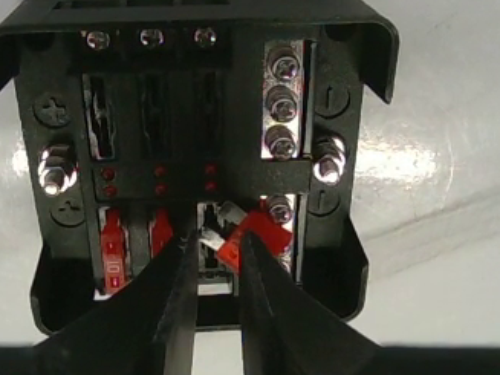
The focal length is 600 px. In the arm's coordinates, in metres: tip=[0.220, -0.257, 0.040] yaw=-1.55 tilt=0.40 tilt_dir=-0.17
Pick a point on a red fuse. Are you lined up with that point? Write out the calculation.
Red fuse: pixel (113, 236)
Spot straight below the gripper: (190, 215)
Gap right in the picture ≈ -0.020 m
Gap up in the picture ≈ -0.005 m
Picture right, in the arm's axes = (cos(yaw), sin(yaw)) = (cos(-1.55), sin(-1.55)) = (0.021, -1.000)
Picture up, in the arm's axes = (-sin(yaw), cos(yaw)) = (1.000, 0.021)
Move = gap right · picture right + gap up · picture up = -0.020 · (0.021, -1.000) + (-0.005) · (1.000, 0.021) = (-0.005, 0.020) m
Target = tip + move = (0.220, -0.257) + (-0.005, 0.020) = (0.215, -0.237) m
Length of the move = √((-0.005)² + 0.020²) = 0.021 m
Lined up (within 0.02 m)? 0.021 ≥ 0.02, so no
